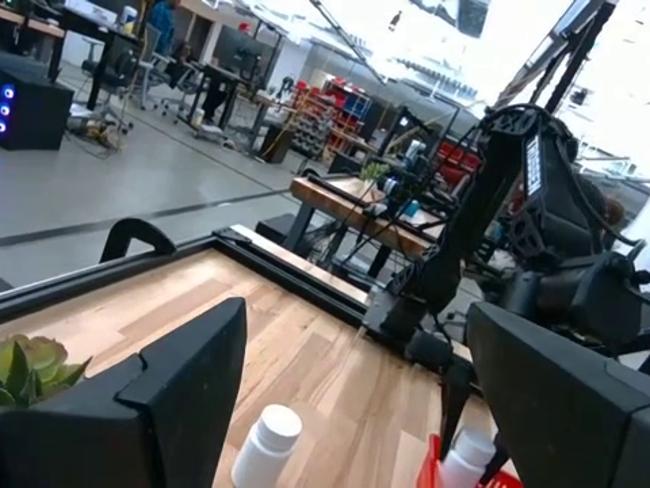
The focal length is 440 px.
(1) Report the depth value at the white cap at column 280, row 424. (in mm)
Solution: Approximately 358mm.
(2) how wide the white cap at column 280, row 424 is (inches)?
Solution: That'd be about 1.3in.
